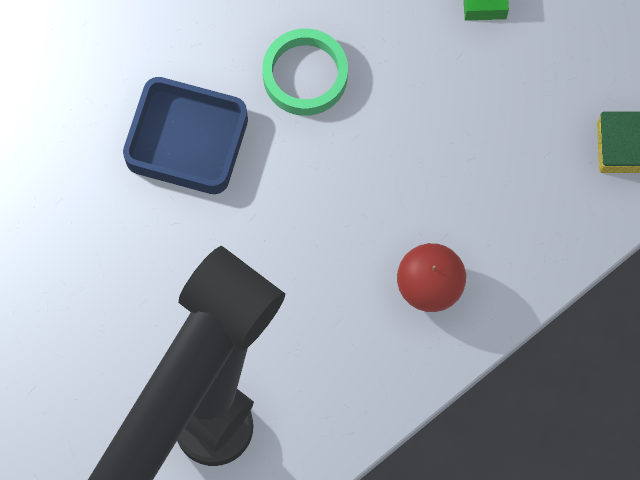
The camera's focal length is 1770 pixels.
What's the 3D distance the spot at pixel <118, 477> to the tray at pixel <185, 135>, in meters? Tell me briefly.
~0.57 m
Please estimate how far the spot at pixel <452, 451> lies from the spot at pixel <95, 360>. (Unit: meters) Tell me briefly.
Close to 0.74 m.
i need the depth for the spot at pixel <440, 313>
(Unit: meters) Answer in a sentence.
Its depth is about 1.96 m.
